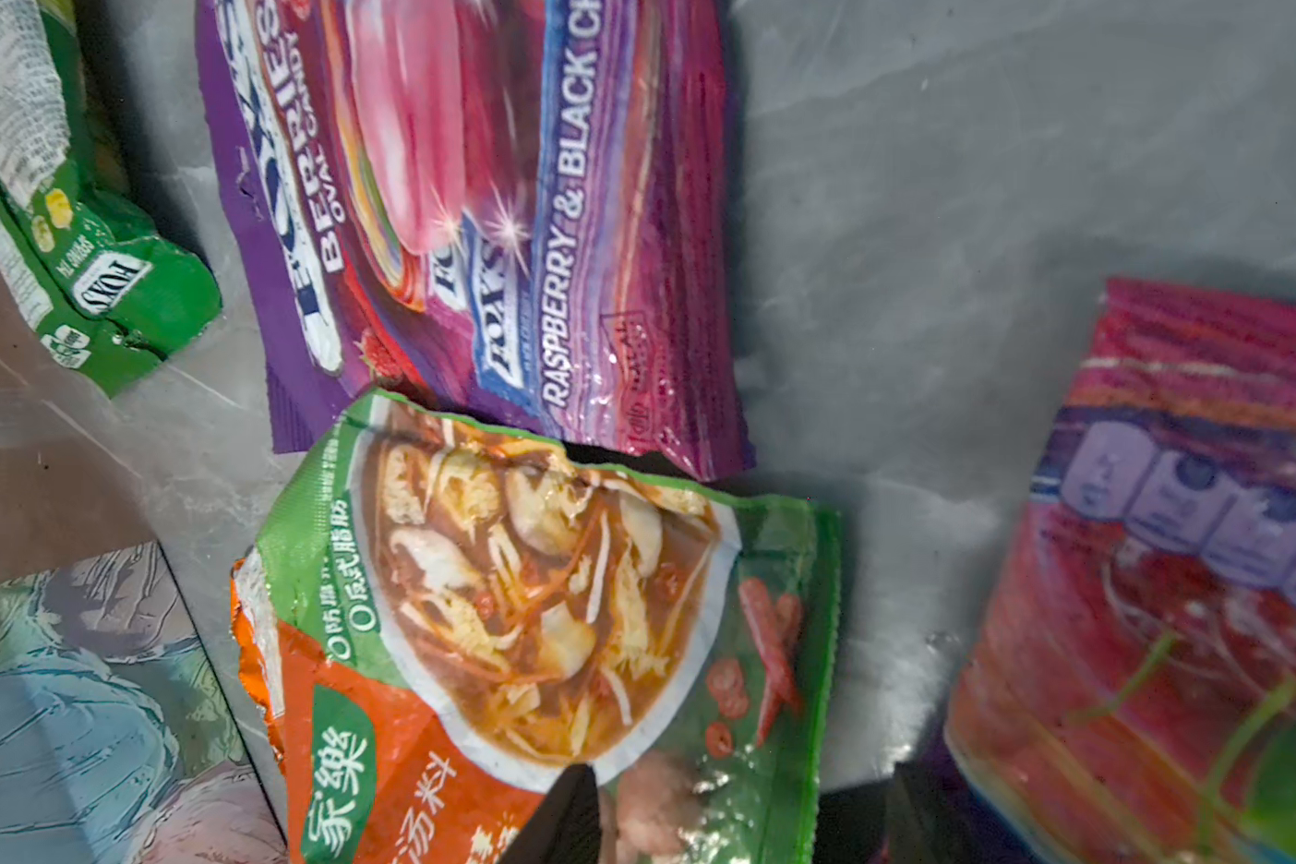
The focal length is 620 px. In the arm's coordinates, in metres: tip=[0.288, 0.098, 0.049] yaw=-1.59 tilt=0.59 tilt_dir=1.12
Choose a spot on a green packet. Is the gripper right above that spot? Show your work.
Green packet: pixel (113, 294)
Spot straight below the gripper: (782, 733)
Error right in the image: about -0.273 m
Error up in the image: about 0.069 m
Image right, in the arm's axes = (cos(yaw), sin(yaw)) = (cos(-1.59), sin(-1.59)) = (-0.019, -1.000)
Image up, in the arm's axes = (-sin(yaw), cos(yaw)) = (1.000, -0.019)
Move = error right * image right + error up * image up = -0.273 * (-0.019, -1.000) + 0.069 * (1.000, -0.019) = (0.074, 0.272) m
New position = tip + move = (0.288, 0.098) + (0.074, 0.272) = (0.362, 0.370) m
Distance to move = sqrt(0.074^2 + 0.272^2) = 0.282 m
Lined up (within 0.02 m)? 0.282 >= 0.02, so no
